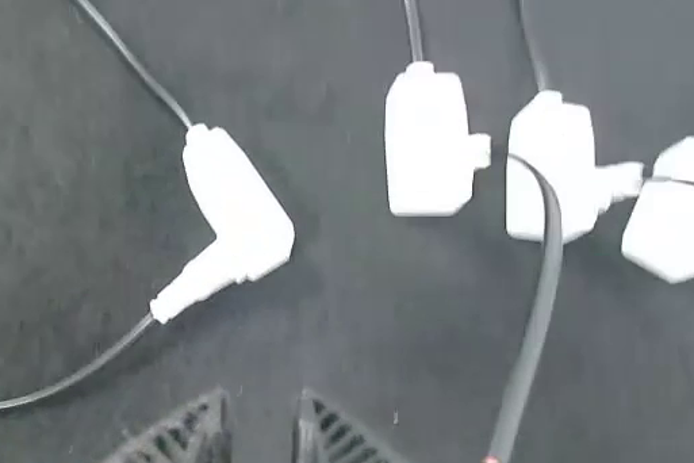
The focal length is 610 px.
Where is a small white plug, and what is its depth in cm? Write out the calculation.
Position in the image: (671, 233)
Endpoints: (670, 148), (670, 282)
Size in the image = 282 - 148 = 134 px
Real size ≈ 5.5 cm
Distance = focal length · real size / size in the image = 610 · 5.5 / 134 = 25.0 cm
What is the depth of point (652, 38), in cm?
26.8
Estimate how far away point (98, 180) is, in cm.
23.9
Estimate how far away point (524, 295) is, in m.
0.25
